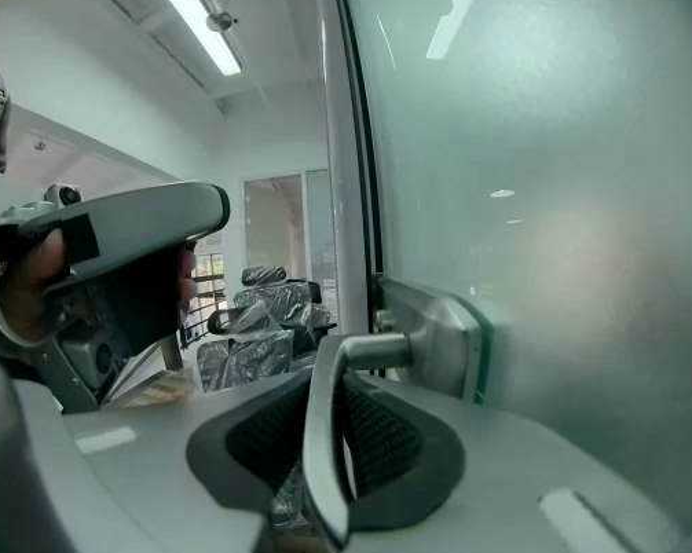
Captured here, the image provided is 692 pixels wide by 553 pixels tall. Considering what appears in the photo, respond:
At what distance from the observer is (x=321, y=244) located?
10.126 ft

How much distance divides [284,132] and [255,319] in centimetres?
286.0

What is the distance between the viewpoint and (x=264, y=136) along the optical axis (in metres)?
2.652

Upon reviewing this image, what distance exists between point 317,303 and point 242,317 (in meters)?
0.666

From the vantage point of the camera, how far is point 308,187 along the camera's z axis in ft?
9.485

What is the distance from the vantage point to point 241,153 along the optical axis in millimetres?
2685

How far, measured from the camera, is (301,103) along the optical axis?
2543 mm

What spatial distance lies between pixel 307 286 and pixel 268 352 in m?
0.718

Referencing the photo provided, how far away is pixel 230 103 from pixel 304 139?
4.761 feet

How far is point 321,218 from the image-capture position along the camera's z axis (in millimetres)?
3002

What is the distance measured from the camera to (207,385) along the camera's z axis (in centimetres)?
99.8

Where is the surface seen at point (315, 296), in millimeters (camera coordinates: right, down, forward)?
(-255, 169, 1730)

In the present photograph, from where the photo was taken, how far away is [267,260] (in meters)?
3.166

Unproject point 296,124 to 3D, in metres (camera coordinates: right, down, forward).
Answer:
(-0.723, -2.276, 2.629)

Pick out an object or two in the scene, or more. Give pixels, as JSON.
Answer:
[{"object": "handle plate", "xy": [436, 330]}, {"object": "ceiling light", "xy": [208, 22]}, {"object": "door handle", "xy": [322, 462]}]
